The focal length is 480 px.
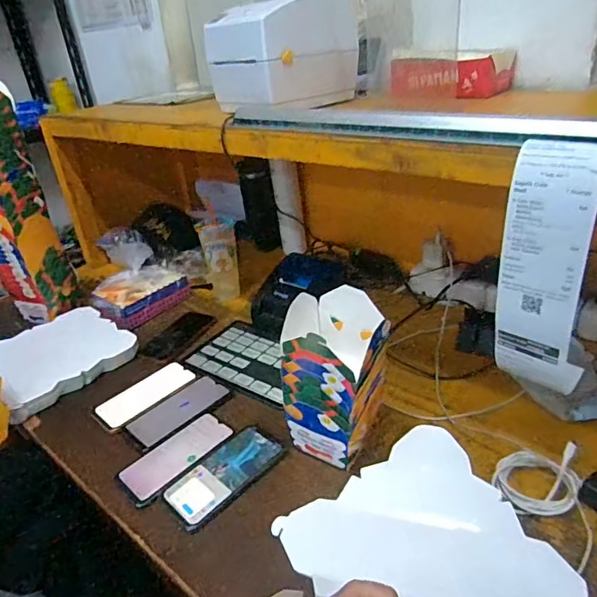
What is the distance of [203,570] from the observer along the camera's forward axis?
539 millimetres

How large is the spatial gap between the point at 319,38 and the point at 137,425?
27.32 inches

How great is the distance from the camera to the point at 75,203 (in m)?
1.229

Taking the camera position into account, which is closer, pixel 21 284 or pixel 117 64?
pixel 21 284

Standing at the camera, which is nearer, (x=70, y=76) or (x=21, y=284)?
(x=21, y=284)

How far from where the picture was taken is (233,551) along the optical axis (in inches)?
21.84

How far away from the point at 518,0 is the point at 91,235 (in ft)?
3.537

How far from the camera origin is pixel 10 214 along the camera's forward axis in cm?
90.3

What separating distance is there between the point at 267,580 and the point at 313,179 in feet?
2.883

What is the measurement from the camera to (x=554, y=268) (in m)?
0.480

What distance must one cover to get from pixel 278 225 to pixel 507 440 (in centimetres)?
77.8

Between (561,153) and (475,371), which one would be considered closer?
(561,153)

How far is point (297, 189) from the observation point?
1186 mm

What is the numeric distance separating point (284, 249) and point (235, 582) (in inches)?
33.86

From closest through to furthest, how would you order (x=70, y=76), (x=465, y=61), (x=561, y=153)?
1. (x=561, y=153)
2. (x=465, y=61)
3. (x=70, y=76)

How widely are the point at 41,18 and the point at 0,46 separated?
25.7cm

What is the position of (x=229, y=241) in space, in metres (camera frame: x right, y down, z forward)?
(-0.148, -0.122, 1.033)

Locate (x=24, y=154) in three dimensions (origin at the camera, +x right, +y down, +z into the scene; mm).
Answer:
(-520, -273, 911)

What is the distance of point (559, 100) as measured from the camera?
2.519ft

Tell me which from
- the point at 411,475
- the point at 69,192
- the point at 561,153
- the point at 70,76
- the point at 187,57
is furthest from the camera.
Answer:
the point at 70,76

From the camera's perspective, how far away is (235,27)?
75.1 cm

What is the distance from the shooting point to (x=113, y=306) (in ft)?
3.272

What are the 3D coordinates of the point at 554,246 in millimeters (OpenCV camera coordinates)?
(251, -51, 472)
